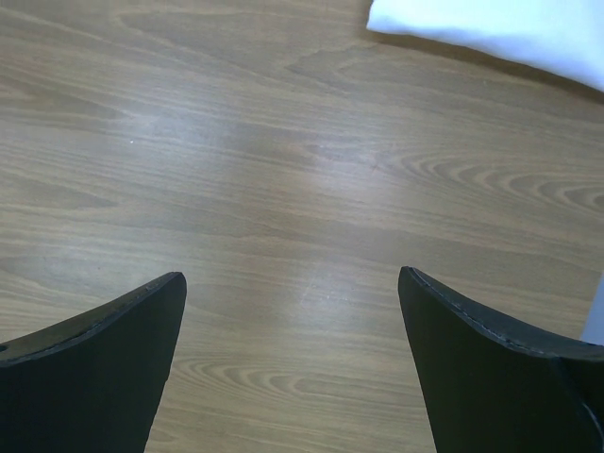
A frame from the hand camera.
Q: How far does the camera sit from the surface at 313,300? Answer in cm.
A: 32.7
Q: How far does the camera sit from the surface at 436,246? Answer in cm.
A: 32.1
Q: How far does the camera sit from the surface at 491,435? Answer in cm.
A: 7.8
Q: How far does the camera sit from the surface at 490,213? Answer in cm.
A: 31.7
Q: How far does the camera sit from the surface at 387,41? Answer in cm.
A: 29.3
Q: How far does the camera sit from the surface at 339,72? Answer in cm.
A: 29.6
